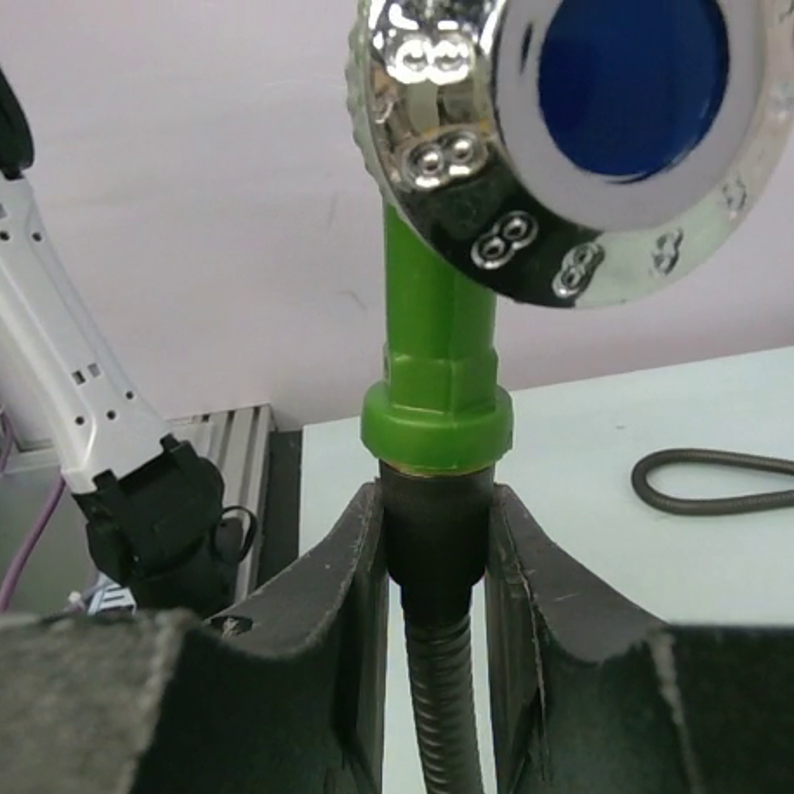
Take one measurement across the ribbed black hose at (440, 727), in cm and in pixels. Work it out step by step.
Real size ~ 1.2 cm
Edge pixels: (415, 730), (475, 724)
Size in the image = sqrt((475 - 415)**2 + (730 - 724)**2) = 60 px
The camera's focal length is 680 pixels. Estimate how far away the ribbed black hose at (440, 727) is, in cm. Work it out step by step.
Depth = focal length * real size / size in the image = 680 * 1.2 / 60 = 13.6 cm
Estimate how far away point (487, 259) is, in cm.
9.1
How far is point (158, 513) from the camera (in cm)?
44.7
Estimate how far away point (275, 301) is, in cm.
73.6
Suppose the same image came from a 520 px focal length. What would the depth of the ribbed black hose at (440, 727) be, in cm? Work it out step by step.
Depth = focal length * real size / size in the image = 520 * 1.2 / 60 = 10.4 cm
